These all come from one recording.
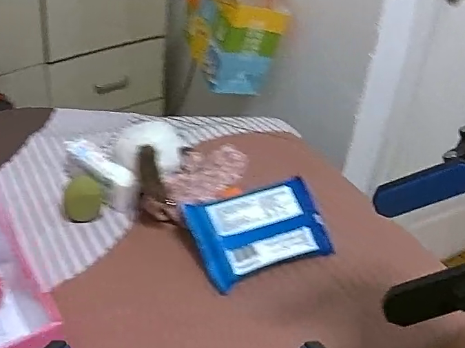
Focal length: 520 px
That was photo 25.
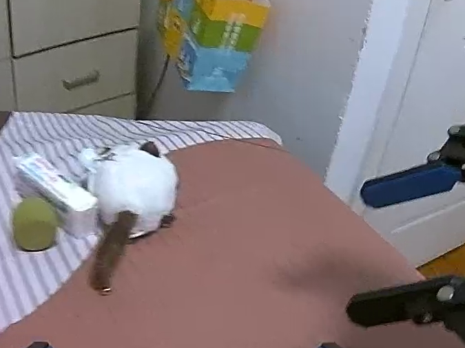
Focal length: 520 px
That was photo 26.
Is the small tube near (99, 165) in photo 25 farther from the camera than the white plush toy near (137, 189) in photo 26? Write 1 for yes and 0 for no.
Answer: 1
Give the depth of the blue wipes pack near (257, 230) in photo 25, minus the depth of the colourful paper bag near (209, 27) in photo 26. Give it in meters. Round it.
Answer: -0.38 m
